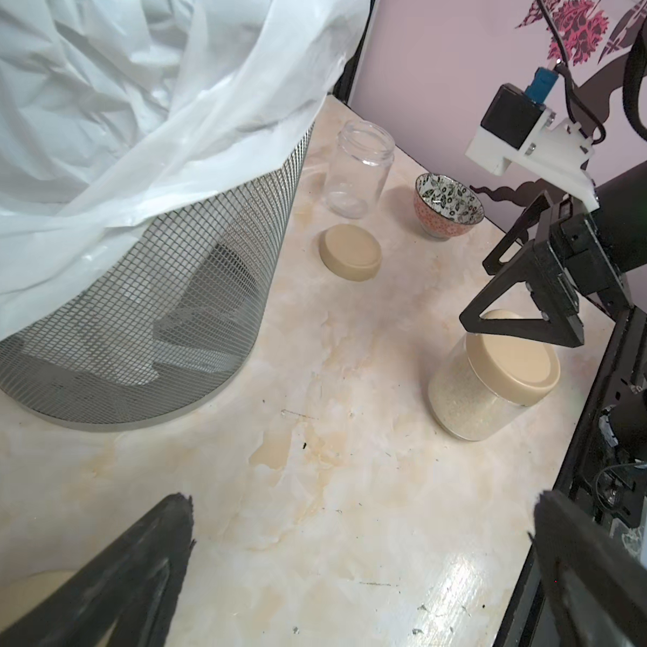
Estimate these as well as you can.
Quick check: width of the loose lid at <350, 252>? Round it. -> Approximately 8 cm.
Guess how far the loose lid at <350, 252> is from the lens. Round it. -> Approximately 45 cm.
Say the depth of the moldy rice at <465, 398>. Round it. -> Approximately 33 cm.
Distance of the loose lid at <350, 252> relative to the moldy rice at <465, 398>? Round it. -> Approximately 22 cm.
